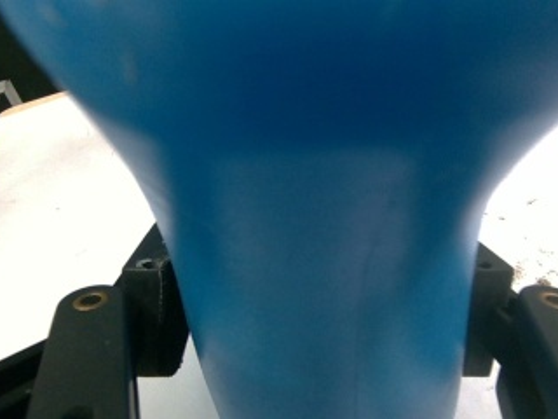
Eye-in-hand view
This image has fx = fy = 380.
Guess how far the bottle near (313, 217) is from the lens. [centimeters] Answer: About 4.6 cm.
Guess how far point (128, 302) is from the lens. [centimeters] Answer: About 7.0 cm.
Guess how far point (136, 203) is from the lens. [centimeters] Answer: About 24.7 cm.
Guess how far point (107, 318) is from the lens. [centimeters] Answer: About 6.3 cm.
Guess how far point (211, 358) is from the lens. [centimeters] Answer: About 7.2 cm.
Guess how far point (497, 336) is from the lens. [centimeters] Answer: About 7.2 cm.
